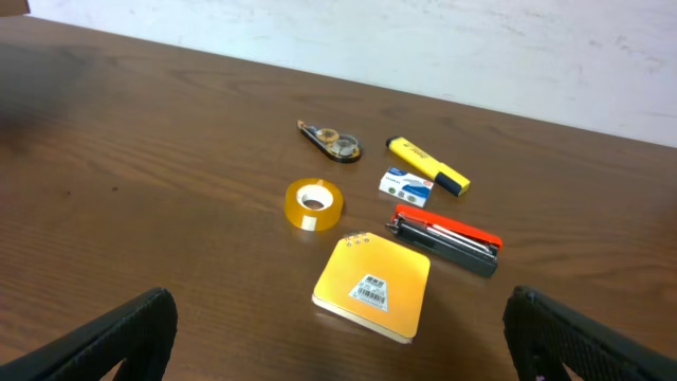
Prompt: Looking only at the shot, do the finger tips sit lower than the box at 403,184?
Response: Yes.

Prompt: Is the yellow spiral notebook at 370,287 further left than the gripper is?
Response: No.

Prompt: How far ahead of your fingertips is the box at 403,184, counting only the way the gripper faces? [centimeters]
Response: It's 26.5 centimeters.

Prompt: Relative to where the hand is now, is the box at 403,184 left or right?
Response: Right for the box at 403,184.

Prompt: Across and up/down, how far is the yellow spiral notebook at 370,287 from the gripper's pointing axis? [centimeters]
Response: Move 2.7 centimeters to the right and 10.8 centimeters down.

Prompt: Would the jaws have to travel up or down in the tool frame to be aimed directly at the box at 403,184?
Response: For pointing at the box at 403,184, the required vertical shift in the gripper's frame is down.

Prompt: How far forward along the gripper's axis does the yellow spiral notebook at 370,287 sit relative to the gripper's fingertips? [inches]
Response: 5.5 inches ahead.

